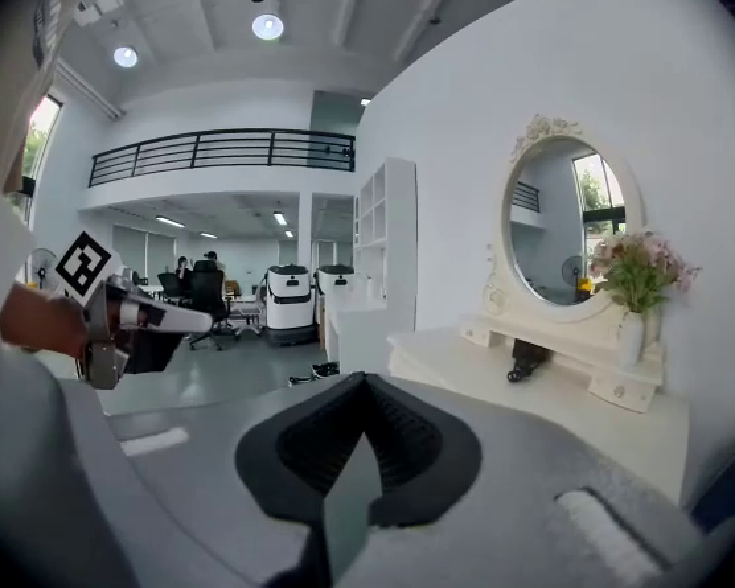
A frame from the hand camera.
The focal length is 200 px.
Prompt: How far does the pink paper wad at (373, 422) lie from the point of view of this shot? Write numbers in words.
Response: can't see any pink paper wad

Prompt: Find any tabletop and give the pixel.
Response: (522, 387)

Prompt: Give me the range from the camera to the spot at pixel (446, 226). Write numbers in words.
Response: one hundred nine centimetres

